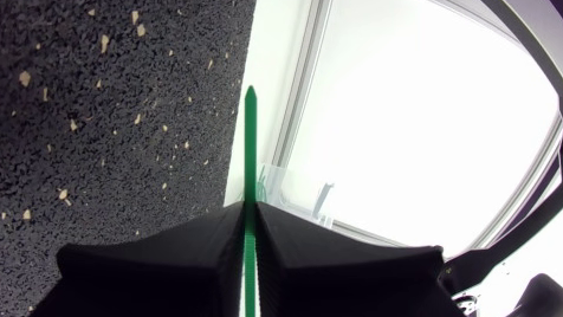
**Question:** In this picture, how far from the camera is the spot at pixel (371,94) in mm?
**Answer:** 608

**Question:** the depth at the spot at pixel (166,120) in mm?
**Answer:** 156

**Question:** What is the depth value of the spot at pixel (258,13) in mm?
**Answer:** 258

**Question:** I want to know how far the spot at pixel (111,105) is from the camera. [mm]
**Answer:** 105

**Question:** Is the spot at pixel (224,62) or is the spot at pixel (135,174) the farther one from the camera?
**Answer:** spot at pixel (224,62)

